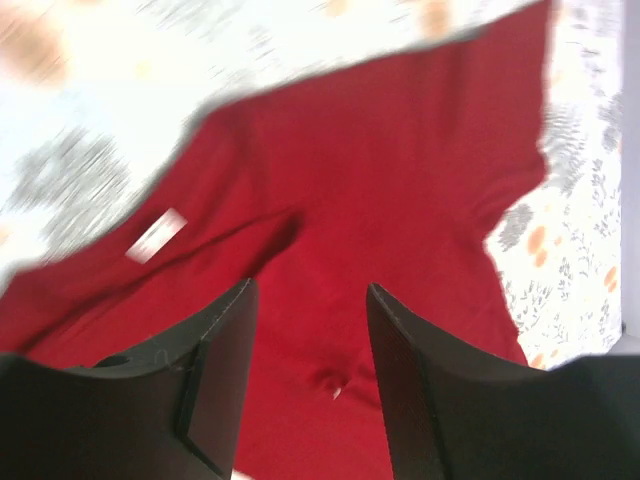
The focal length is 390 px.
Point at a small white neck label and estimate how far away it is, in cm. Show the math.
Location: (170, 224)
Edge pixels: (133, 259), (178, 214)
Size in the image = sqrt((178 - 133)^2 + (259 - 214)^2) = 64 px
Real size: about 3.9 cm
Depth = focal length * real size / size in the image = 390 * 3.9 / 64 = 23.8 cm
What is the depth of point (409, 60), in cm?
29.3
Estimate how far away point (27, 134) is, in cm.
19.5
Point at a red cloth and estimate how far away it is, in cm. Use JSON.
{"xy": [327, 185], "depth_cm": 29.0}
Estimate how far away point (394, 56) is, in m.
0.285
